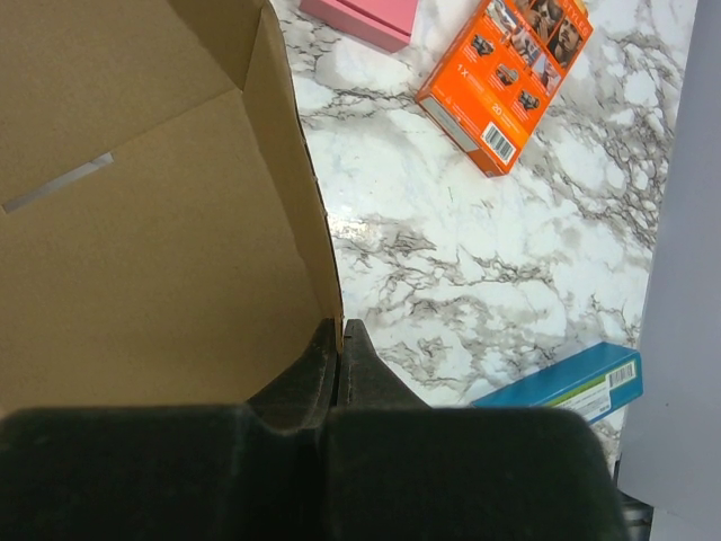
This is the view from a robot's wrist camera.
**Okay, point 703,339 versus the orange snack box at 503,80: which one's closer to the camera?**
The orange snack box at 503,80.

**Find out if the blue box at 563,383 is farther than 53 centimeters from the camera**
Nope.

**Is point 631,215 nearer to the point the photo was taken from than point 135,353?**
Nope.

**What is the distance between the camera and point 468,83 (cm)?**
34.9 centimeters.

